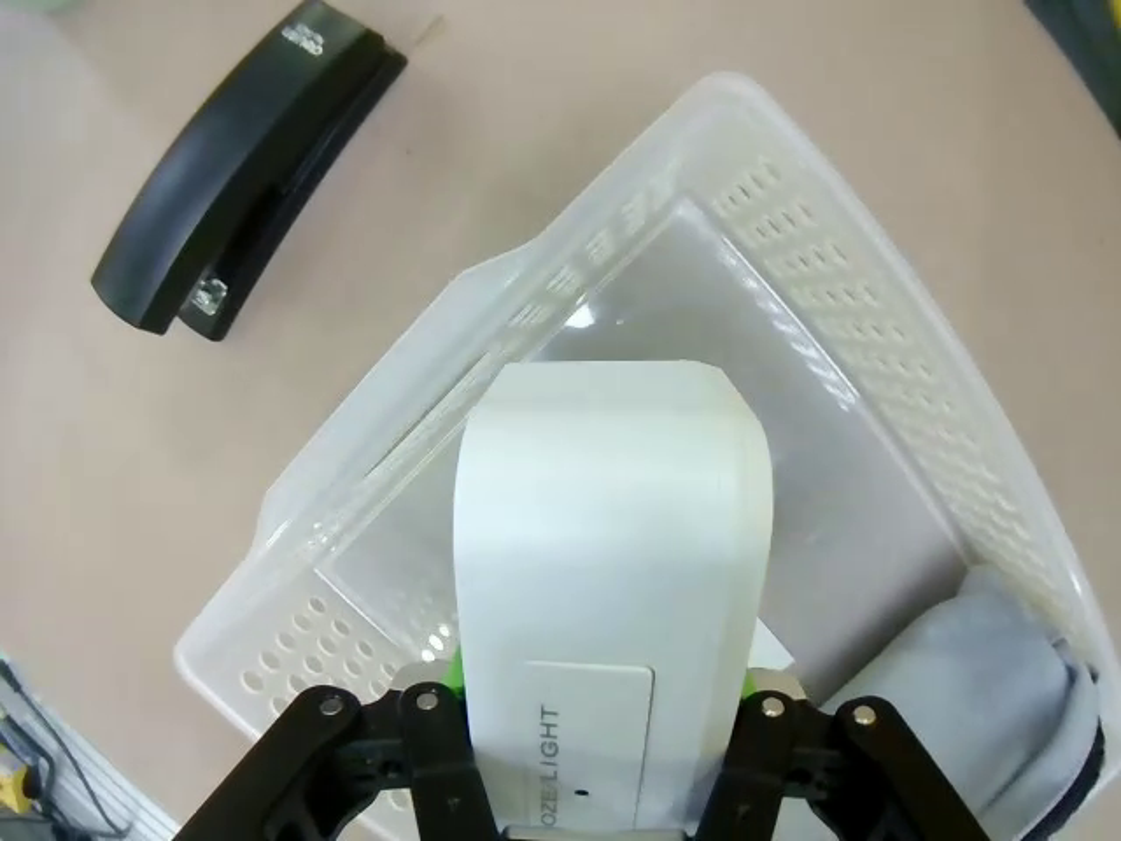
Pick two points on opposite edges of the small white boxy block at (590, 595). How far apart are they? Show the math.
True size ≈ 4.2 cm
Edges: (456, 595), (761, 595)
Size in pixels = 761 - 456 = 305 px
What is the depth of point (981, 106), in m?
0.161
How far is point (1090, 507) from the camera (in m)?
0.180
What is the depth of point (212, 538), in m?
0.255
